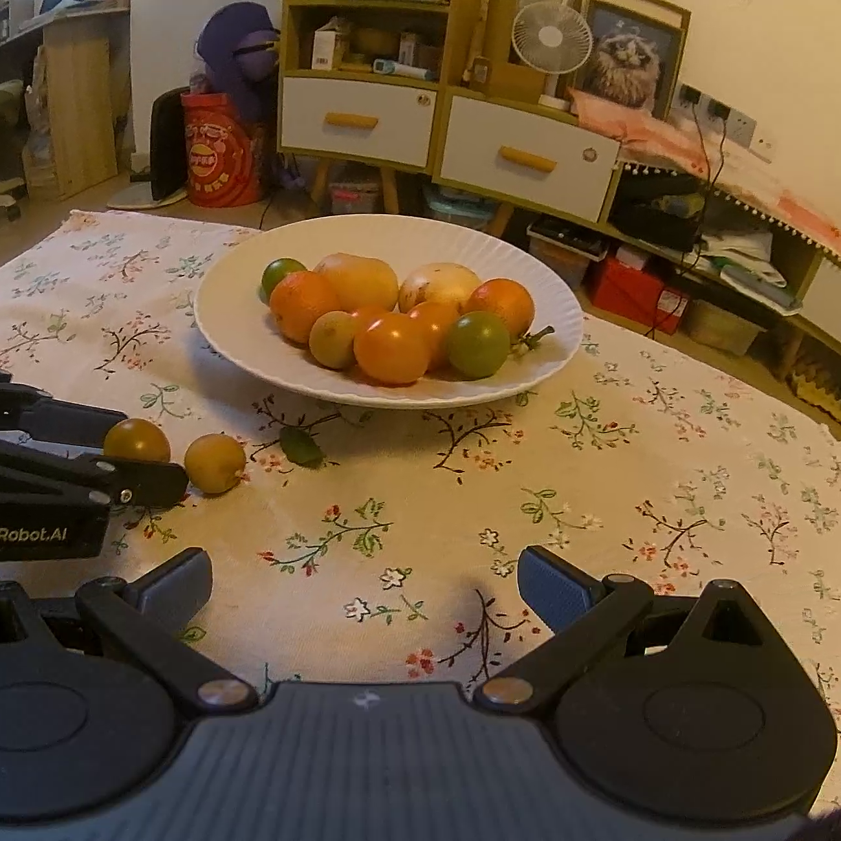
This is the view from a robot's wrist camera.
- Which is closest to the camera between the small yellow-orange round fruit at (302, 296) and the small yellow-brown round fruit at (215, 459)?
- the small yellow-brown round fruit
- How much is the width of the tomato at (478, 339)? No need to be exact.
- 3 centimetres
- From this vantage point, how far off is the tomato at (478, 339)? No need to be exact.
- 20 centimetres
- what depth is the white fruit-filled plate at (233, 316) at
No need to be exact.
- 24 centimetres
